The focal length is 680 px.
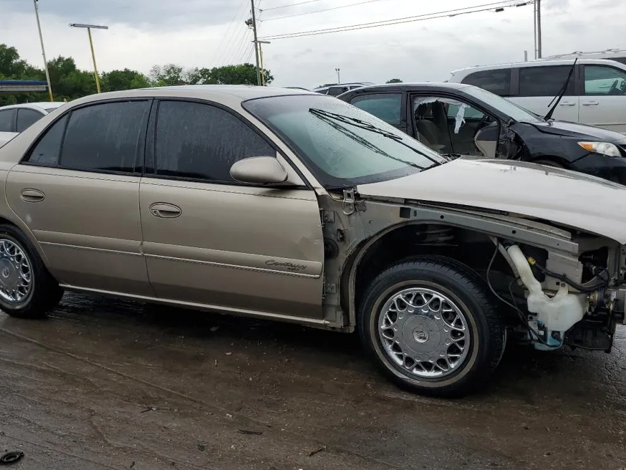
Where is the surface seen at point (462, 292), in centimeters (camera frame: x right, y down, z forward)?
(79, 30, 353)

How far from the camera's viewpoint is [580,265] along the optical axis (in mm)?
3351

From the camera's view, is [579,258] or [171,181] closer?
[579,258]

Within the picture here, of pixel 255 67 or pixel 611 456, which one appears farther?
pixel 255 67

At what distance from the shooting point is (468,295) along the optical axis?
3515mm

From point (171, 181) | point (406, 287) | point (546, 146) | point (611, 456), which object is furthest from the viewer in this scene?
point (546, 146)

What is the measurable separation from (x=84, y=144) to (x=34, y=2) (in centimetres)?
4692

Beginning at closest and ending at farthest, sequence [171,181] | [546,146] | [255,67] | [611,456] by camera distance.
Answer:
[611,456], [171,181], [546,146], [255,67]

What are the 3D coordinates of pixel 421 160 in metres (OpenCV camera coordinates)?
(0.74, -0.50, 4.59)

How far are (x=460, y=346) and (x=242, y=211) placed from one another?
149cm

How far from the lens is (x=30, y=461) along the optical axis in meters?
3.28

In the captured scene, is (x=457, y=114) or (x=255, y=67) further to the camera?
(x=255, y=67)

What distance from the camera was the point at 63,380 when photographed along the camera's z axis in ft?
13.9

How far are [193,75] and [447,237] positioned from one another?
2006 inches

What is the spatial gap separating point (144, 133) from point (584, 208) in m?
2.83

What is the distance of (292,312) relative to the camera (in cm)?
411

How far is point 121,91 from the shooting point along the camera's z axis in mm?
5075

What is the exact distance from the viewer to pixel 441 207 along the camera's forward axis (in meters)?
3.60

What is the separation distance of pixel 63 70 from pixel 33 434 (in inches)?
3296

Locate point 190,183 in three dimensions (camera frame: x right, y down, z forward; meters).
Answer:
(-0.78, -0.33, 4.30)

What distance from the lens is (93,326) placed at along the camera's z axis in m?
5.18

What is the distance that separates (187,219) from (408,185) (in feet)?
4.60

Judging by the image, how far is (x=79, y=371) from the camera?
14.3 feet
